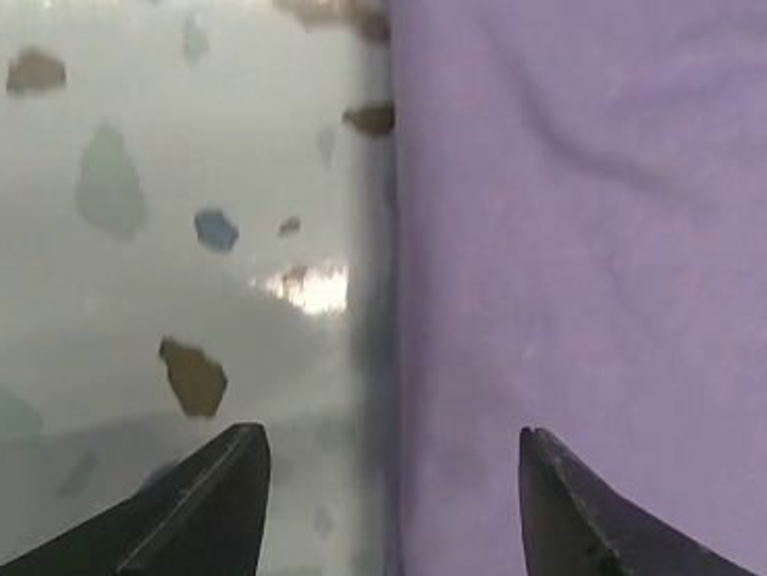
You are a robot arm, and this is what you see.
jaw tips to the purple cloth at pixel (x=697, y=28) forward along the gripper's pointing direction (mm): 110
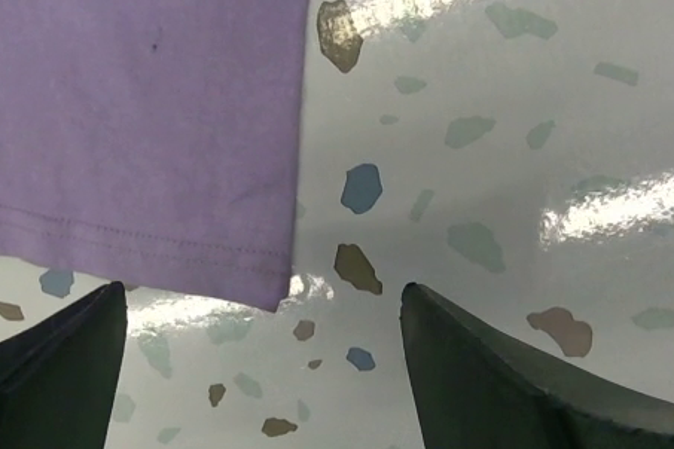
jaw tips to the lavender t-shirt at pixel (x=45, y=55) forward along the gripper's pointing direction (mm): 92
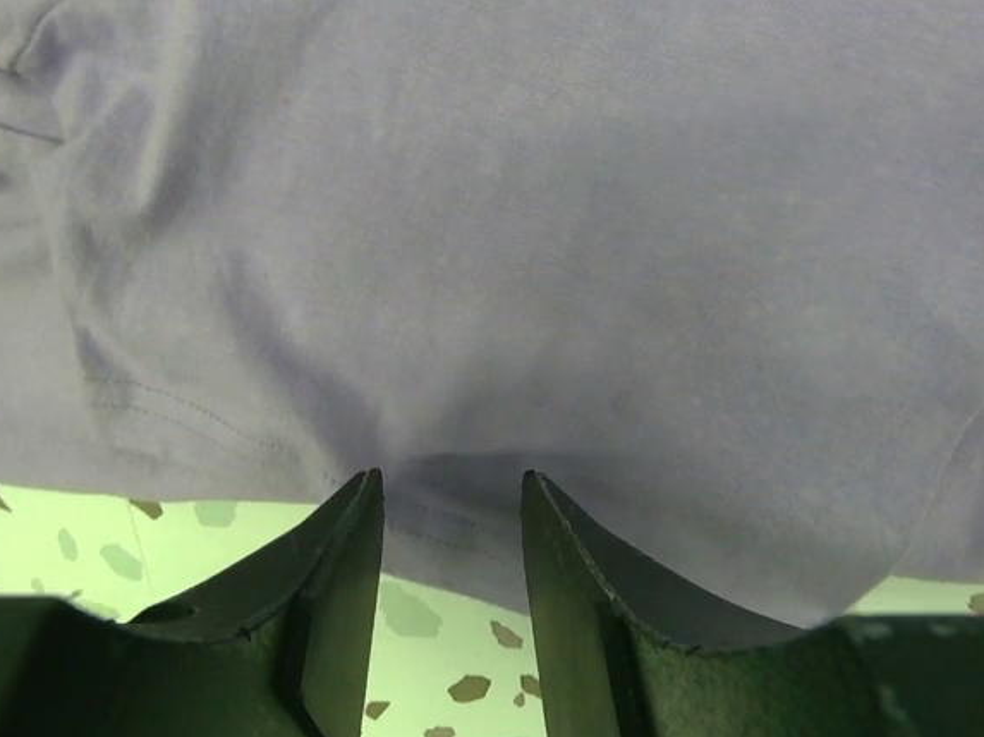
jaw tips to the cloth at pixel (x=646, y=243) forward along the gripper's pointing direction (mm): 31
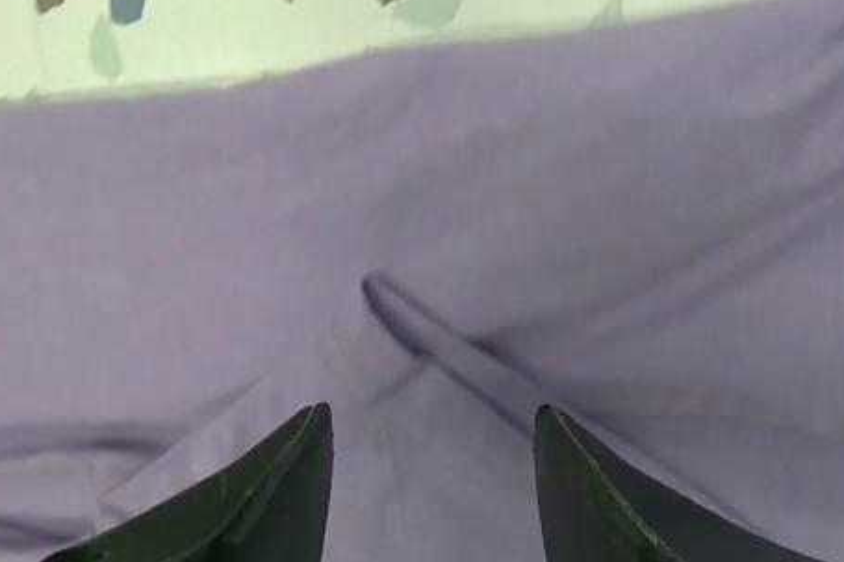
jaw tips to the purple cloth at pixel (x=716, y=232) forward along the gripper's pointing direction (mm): 39
